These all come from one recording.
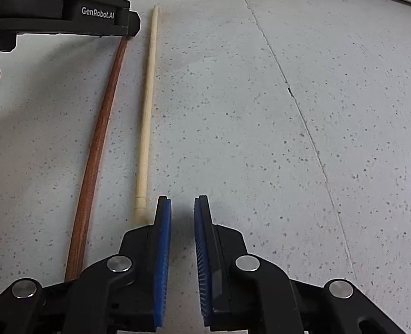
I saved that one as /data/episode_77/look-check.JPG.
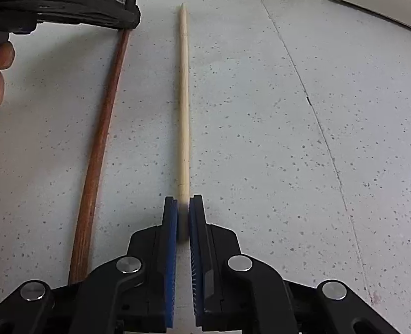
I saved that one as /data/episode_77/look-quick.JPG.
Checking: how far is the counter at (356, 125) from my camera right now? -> about 162 mm
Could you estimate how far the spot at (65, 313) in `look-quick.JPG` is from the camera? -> about 67 mm
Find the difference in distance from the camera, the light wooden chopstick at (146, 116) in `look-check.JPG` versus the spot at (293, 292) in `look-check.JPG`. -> about 98 mm
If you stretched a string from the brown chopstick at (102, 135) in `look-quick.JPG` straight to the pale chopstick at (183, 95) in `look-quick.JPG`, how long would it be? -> about 52 mm
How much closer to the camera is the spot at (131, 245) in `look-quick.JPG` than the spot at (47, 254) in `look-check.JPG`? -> 41 mm
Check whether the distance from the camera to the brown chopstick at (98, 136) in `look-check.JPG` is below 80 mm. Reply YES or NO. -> NO
